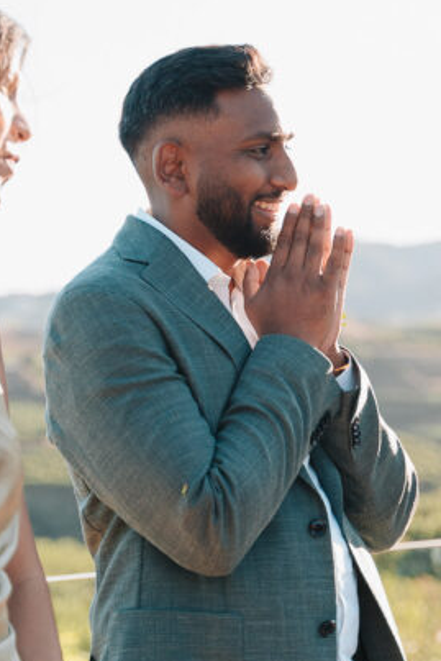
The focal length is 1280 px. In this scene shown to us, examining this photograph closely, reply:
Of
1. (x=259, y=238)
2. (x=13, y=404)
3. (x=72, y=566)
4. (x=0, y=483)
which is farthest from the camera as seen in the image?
(x=13, y=404)

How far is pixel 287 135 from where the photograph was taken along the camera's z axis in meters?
2.21

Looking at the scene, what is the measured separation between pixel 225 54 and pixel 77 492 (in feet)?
2.61

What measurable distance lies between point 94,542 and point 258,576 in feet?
1.05

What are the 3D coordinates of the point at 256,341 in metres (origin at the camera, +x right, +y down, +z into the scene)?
(0.06, 0.02, 2.12)

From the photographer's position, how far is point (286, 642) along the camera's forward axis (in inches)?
73.5

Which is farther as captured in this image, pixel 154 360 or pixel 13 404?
pixel 13 404

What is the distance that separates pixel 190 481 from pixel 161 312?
32 cm

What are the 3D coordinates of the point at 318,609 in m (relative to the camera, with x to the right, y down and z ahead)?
(0.15, 0.42, 1.90)

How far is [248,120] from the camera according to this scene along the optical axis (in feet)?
7.21

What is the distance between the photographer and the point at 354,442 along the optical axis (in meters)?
2.10

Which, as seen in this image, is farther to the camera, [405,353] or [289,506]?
[405,353]

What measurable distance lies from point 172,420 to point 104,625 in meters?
0.35

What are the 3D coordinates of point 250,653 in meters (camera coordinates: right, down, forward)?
(0.04, 0.47, 1.85)

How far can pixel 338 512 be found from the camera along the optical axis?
2079 mm

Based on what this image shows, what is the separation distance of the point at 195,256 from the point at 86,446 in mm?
448

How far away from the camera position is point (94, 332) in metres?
1.90

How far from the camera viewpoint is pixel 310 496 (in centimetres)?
200

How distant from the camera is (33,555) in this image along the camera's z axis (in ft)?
4.84

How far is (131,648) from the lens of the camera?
184 cm

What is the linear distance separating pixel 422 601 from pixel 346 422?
658 centimetres

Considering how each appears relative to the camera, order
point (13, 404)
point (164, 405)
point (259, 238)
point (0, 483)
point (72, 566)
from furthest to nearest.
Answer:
1. point (13, 404)
2. point (72, 566)
3. point (259, 238)
4. point (164, 405)
5. point (0, 483)
